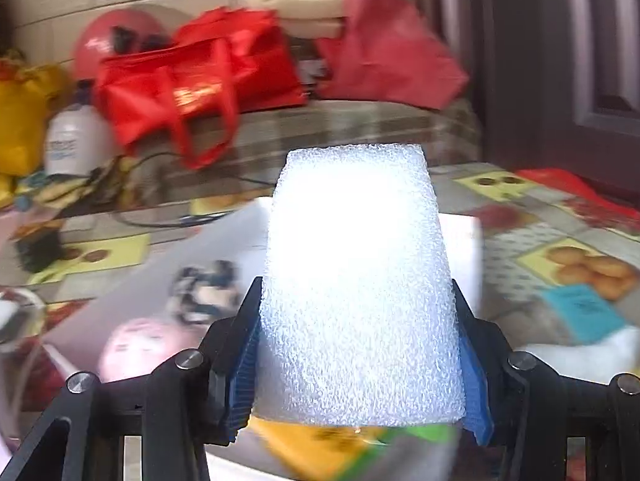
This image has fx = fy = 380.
Operator: To set a sponge in the opposite half of the image from the pink plush, should the robot put it in the right or left half?
Robot: right
Operator: When passing the white foam block near (359,333) over to the pink plush, does the object travel leftward in the photo?
Robot: yes
